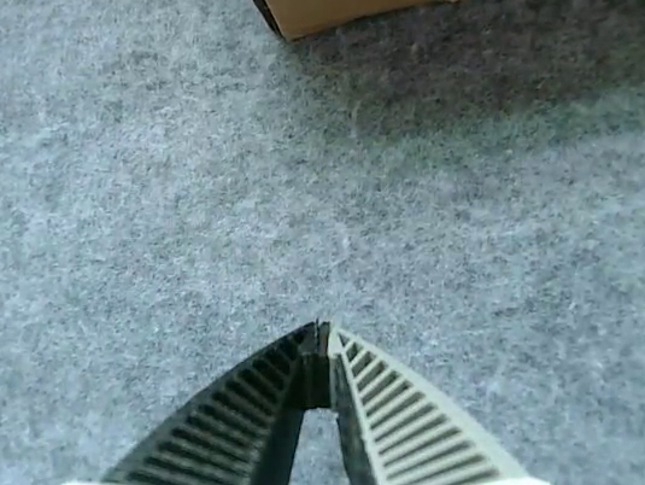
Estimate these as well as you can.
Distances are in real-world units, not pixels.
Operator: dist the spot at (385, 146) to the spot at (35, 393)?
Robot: 11 centimeters
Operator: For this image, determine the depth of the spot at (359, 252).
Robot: 14 centimeters
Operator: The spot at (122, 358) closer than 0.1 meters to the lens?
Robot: No
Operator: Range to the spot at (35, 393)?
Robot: 14 centimeters
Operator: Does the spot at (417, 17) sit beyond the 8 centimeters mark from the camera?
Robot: Yes
